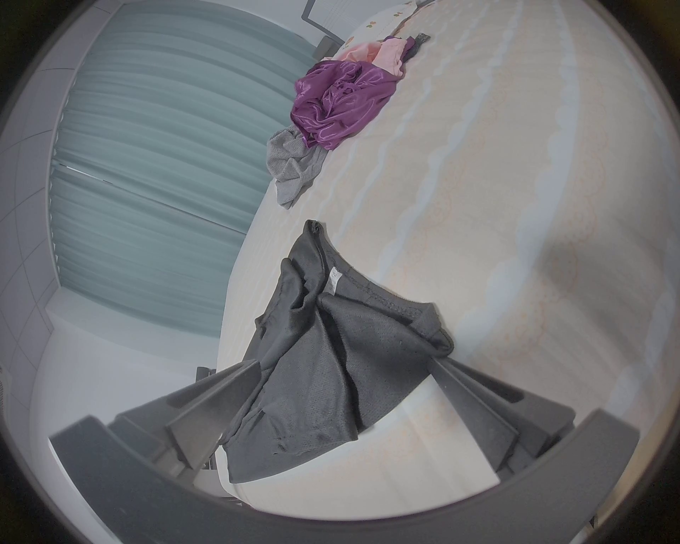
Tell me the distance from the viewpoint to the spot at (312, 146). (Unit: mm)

311 mm

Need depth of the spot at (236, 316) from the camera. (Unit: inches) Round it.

24 in

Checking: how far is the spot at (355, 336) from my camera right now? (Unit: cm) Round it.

12 cm

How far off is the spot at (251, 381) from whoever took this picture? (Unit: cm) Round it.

8 cm

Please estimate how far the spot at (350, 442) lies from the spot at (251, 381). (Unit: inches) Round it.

3 in

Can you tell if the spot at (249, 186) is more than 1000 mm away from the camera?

Yes

